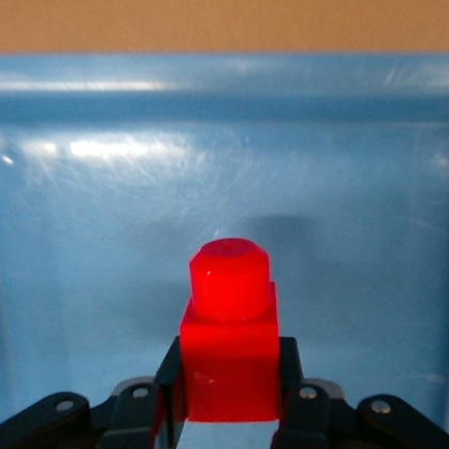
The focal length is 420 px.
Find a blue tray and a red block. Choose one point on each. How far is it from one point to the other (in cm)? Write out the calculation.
Blue tray: pixel (408, 186), depth ≈ 17.9 cm
Red block: pixel (229, 328), depth ≈ 13.2 cm
Gap across the image ≈ 8.9 cm
Depth gap = 17.9 - 13.2 = 4.7 cm
Distance = √(gap across the image² + depth gap²) = √(8.9² + 4.7²) = 10.1 cm
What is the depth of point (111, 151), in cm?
17.7
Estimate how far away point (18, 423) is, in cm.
10.2
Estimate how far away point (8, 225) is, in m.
0.185
